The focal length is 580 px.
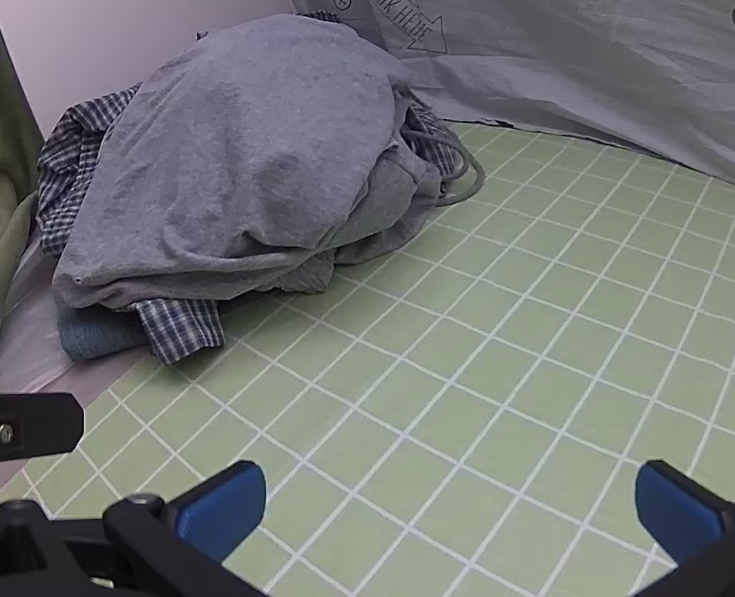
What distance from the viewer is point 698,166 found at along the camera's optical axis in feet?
1.539

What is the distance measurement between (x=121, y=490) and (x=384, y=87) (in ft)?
1.102

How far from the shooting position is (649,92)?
18.39 inches

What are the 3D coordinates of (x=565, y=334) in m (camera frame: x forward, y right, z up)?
(0.351, 0.125, -0.023)

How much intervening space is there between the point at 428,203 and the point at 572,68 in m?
0.216

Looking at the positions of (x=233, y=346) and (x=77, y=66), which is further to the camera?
(x=77, y=66)

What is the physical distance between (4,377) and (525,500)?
1.386 ft

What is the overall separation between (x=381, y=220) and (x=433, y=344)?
10.1cm

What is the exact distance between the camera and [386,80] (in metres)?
0.424

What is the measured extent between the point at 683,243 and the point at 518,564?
28.7cm

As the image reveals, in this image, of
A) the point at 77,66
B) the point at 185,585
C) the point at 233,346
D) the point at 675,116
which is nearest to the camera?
the point at 185,585

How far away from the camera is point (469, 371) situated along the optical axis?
34.4 cm

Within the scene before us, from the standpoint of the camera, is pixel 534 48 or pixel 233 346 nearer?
pixel 233 346

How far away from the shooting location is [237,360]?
0.391 metres

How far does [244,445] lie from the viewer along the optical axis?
33.4 cm

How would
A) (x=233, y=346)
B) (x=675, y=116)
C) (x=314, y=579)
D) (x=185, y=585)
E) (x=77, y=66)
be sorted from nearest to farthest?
(x=185, y=585) → (x=314, y=579) → (x=233, y=346) → (x=675, y=116) → (x=77, y=66)

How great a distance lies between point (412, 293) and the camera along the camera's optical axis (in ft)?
1.344

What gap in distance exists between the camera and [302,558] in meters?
0.271

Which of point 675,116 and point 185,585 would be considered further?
point 675,116

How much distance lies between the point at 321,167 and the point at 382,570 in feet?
0.792

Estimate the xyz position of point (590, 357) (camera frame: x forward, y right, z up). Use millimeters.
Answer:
(333, 136, -36)

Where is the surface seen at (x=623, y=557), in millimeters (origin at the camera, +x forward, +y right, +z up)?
(234, 118, -124)

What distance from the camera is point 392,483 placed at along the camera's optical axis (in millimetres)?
295
